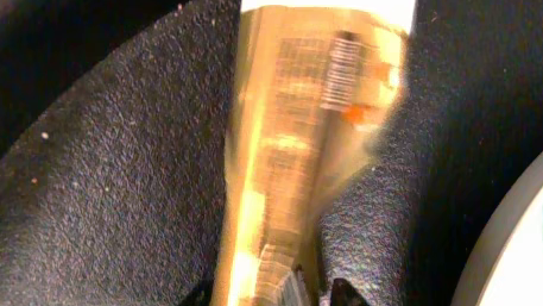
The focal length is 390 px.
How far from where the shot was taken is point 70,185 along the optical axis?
9.2cm

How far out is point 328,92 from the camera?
83 mm

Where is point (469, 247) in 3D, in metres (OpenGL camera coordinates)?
(0.055, -0.026, -0.106)

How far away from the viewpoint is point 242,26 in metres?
0.092

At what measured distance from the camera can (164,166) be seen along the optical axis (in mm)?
94

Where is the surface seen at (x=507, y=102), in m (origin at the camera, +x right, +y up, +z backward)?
(0.064, 0.013, -0.103)

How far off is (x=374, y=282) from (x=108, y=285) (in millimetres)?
69

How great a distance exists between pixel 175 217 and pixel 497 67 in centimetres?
9.2

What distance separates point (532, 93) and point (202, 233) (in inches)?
3.76

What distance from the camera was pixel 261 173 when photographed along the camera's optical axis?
0.083 m

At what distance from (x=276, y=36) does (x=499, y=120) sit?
2.60 inches

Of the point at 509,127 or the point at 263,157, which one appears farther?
the point at 509,127

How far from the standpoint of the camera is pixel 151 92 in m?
0.092

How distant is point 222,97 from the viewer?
0.308 ft

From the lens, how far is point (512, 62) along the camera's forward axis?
101mm

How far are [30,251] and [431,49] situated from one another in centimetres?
11.1

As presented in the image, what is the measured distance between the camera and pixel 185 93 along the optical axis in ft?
0.305

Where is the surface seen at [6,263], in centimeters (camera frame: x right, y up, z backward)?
(-6.4, -2.7, -9.2)
